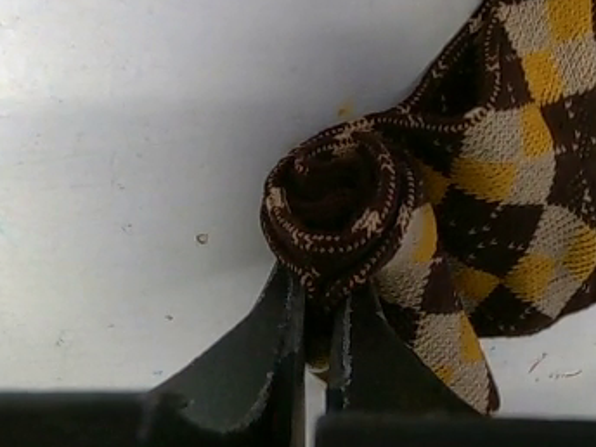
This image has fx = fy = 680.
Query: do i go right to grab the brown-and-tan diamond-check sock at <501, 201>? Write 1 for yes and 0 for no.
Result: 1
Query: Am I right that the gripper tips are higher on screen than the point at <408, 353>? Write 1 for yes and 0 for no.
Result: 1
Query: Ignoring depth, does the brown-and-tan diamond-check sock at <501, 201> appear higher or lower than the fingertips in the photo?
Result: higher
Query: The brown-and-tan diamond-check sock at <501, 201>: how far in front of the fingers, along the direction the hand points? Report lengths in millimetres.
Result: approx. 18 millimetres
